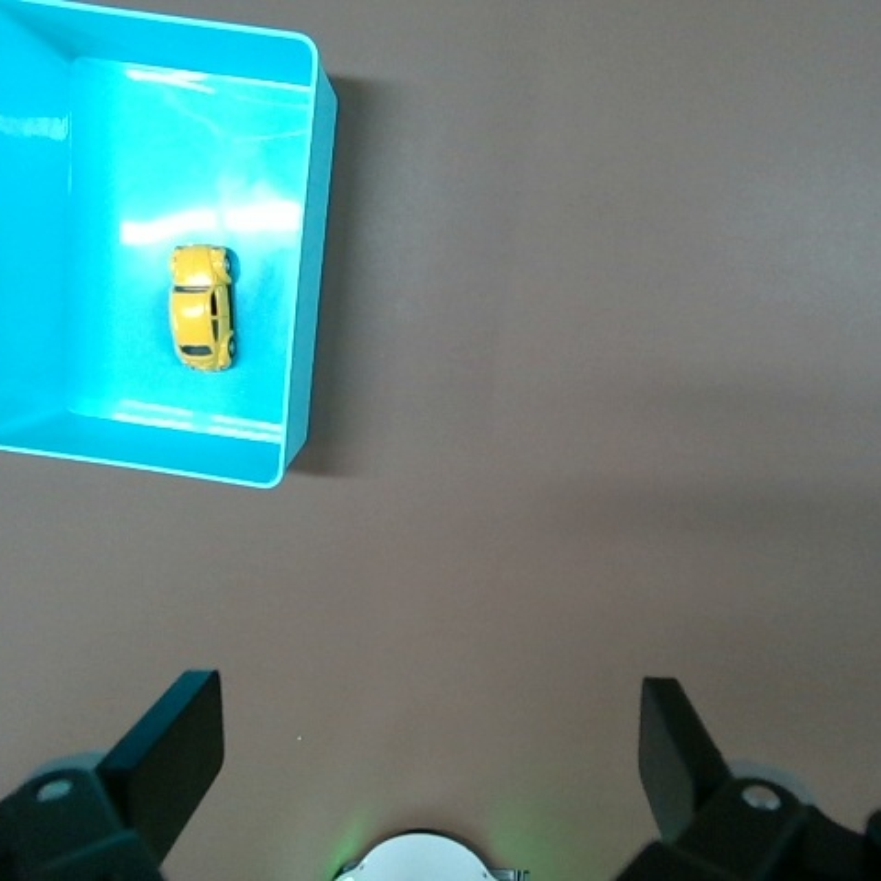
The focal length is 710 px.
1. Tell me how wide the yellow beetle car is.
A. 8.1 cm
B. 4.8 cm
B.
2. The yellow beetle car: how long?
A. 6.4 cm
B. 26.6 cm
C. 10.3 cm
D. 16.5 cm
C.
3. need distance the yellow beetle car seen at (200, 322) to the turquoise bin seen at (134, 136)
A. 16.5 cm
B. 7.7 cm
A.
